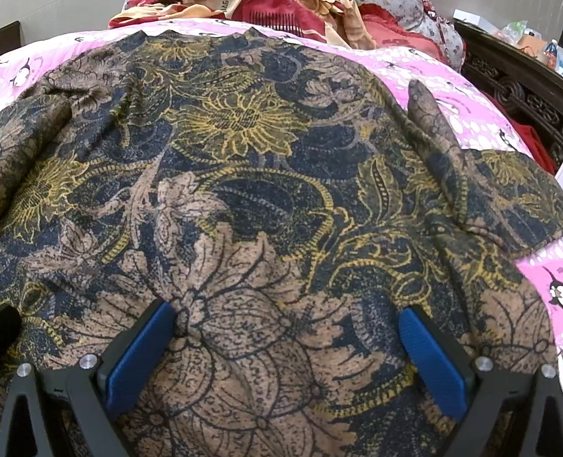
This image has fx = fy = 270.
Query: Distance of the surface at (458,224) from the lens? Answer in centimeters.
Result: 13.3 centimeters
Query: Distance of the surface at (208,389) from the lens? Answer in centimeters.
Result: 8.2 centimeters
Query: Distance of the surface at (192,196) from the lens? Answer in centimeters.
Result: 13.3 centimeters
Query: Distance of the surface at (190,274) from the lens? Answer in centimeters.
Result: 11.0 centimeters
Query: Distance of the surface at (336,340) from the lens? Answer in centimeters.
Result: 10.7 centimeters
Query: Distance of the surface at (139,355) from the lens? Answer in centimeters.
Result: 7.4 centimeters
